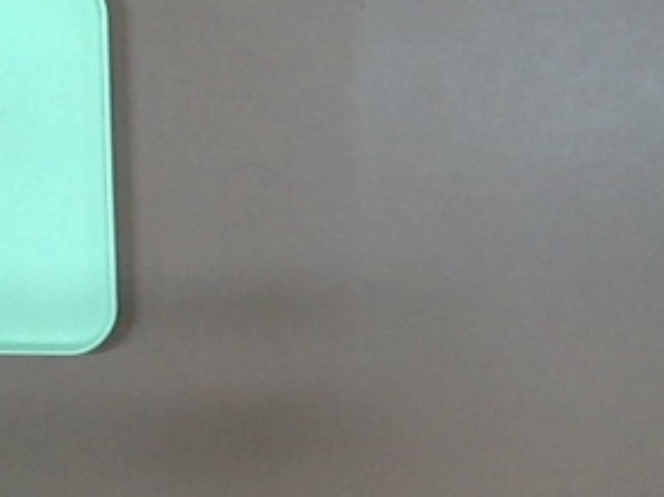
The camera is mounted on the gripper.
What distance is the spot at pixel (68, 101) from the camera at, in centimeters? 63.0 cm
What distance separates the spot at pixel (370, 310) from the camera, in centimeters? 62.1 cm
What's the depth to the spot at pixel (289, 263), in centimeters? 62.5 cm
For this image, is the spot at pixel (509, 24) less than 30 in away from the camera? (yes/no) yes
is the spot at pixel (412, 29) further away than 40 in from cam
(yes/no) no
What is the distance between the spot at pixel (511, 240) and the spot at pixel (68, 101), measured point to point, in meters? 0.318 m
